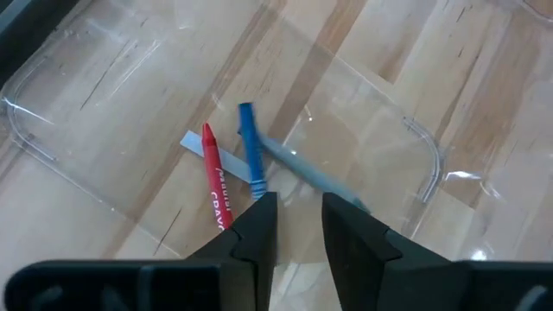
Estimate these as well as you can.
**Question:** To line up sideways with the red crayon at <213, 168>, should the gripper move to the left or to the right?
**Answer:** Left

**Question:** If the gripper moved straight forward, would it pass the blue pen at <257, 184> at a distance of at most 14 millimetres? Reply YES or NO.
**Answer:** NO

**Question:** Would the fingertips end up beyond the red crayon at <213, 168> if the gripper moved forward exactly 20 millimetres? Reply YES or NO.
**Answer:** NO

